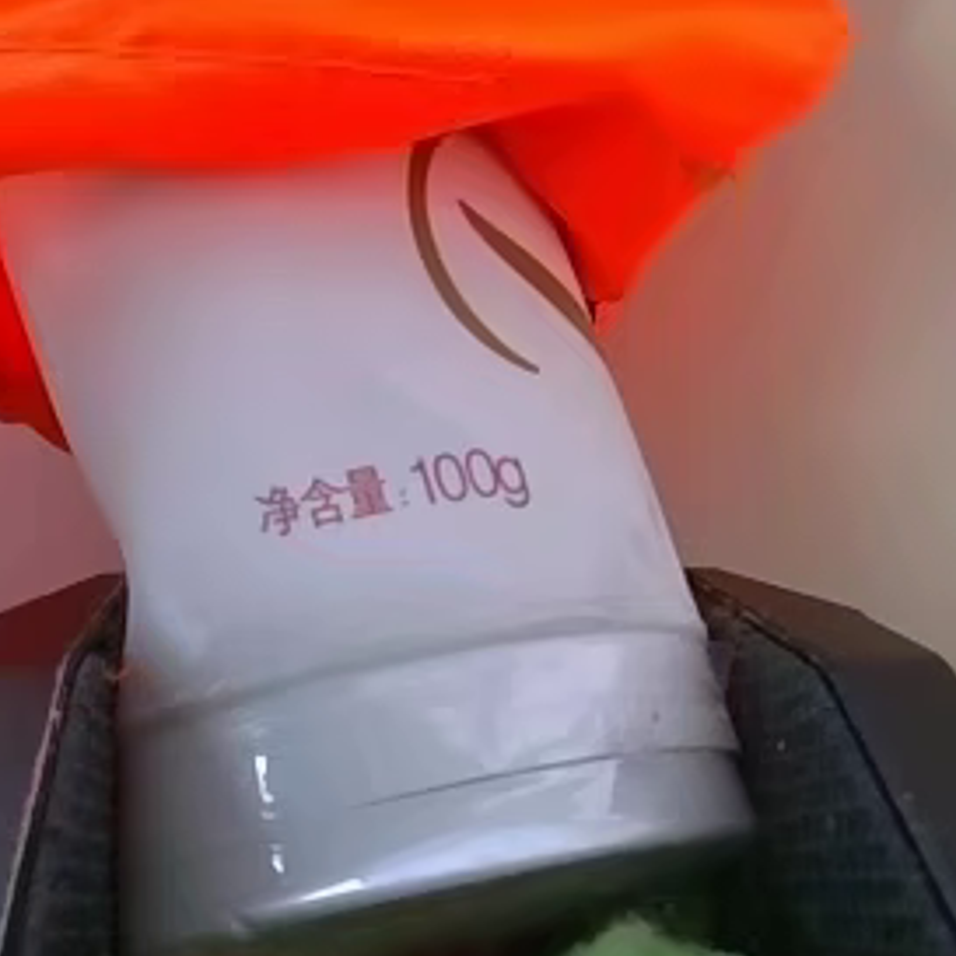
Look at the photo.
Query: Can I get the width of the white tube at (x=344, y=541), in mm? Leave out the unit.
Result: 34
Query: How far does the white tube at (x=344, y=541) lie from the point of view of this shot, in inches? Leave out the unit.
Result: 3.2
